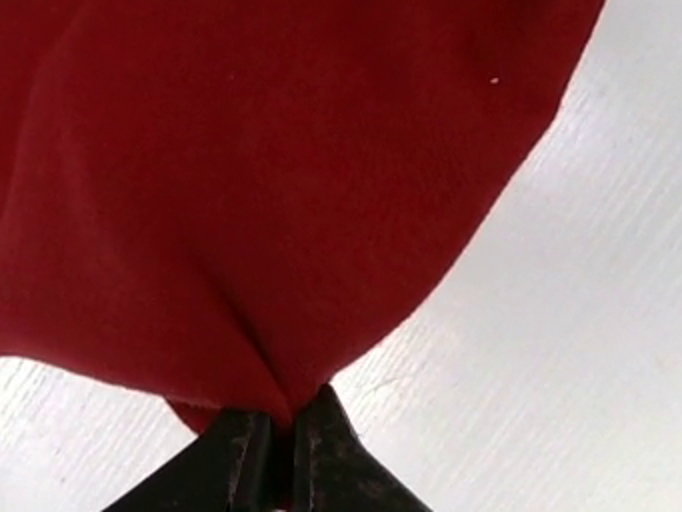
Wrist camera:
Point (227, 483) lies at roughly 9.0 centimetres from the camera.
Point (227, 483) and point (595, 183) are 22.7 centimetres apart.
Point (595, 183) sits 28.4 centimetres from the camera.
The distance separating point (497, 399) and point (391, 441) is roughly 4.3 centimetres.
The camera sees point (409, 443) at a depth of 29.2 centimetres.
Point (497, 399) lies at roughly 29.4 centimetres from the camera.
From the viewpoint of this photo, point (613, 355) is 29.9 centimetres away.
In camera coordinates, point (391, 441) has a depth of 29.0 centimetres.
